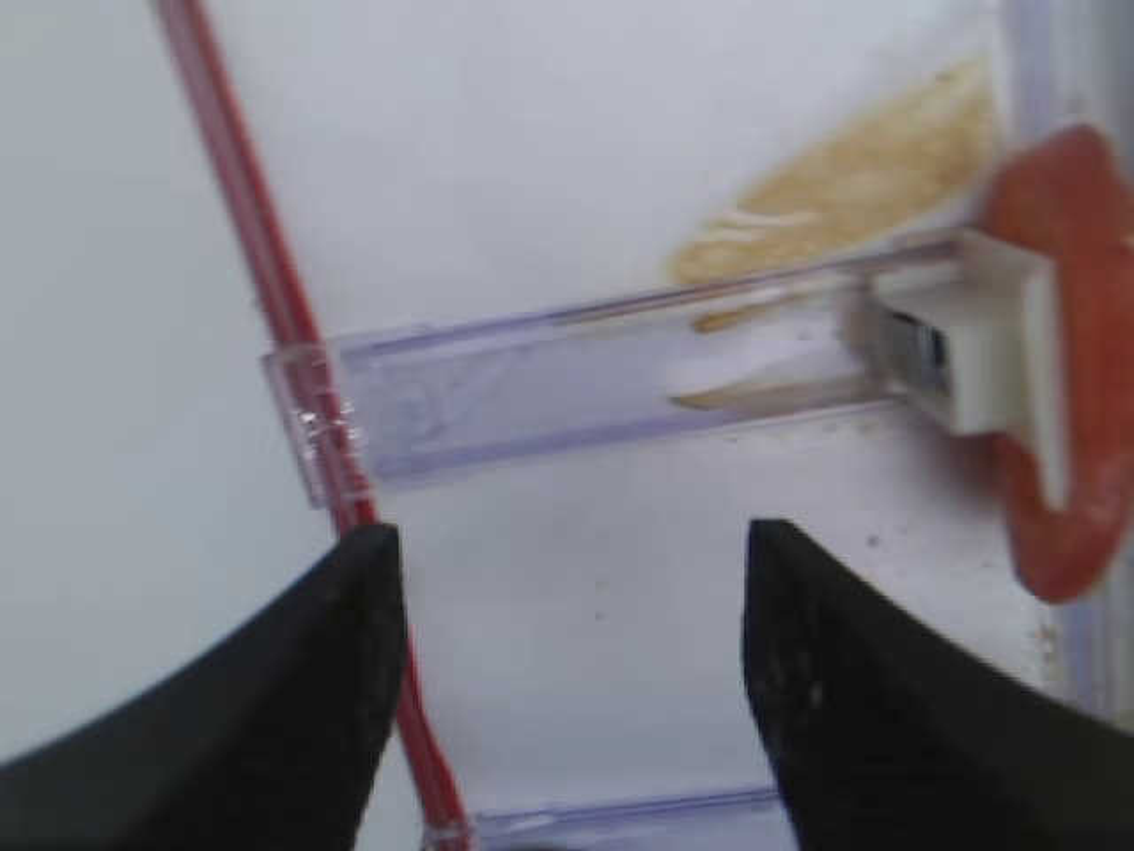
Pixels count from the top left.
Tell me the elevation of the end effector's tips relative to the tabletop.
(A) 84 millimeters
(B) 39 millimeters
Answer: (A)
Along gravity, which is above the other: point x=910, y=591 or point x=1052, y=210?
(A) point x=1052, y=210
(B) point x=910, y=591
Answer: (A)
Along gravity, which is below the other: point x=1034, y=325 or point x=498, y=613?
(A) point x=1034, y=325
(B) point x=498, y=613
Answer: (B)
